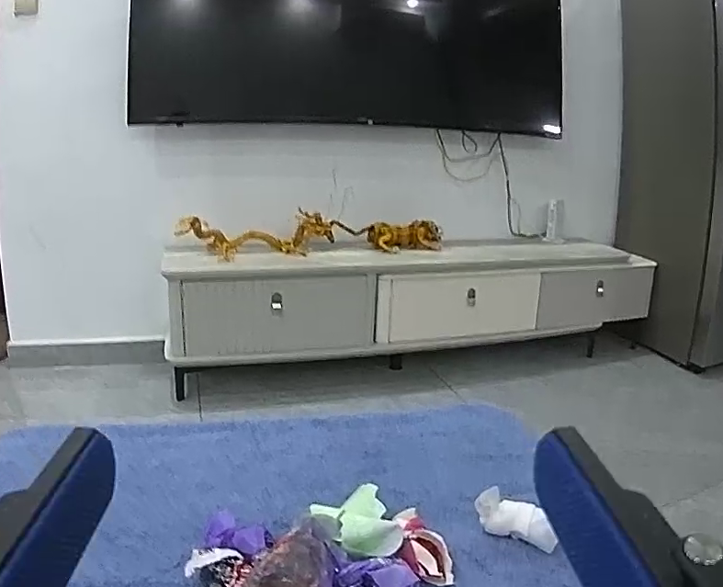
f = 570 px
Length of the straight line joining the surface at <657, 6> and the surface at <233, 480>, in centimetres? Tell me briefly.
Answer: The distance separating the surface at <657, 6> and the surface at <233, 480> is roughly 230.7 centimetres.
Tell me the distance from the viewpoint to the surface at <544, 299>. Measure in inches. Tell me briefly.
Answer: Measured from the camera, the surface at <544, 299> is 75.8 inches away.
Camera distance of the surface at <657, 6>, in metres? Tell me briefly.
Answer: Looking through the camera, the surface at <657, 6> is about 1.842 metres away.
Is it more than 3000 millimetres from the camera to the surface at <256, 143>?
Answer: nope
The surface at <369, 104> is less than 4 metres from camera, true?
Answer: yep
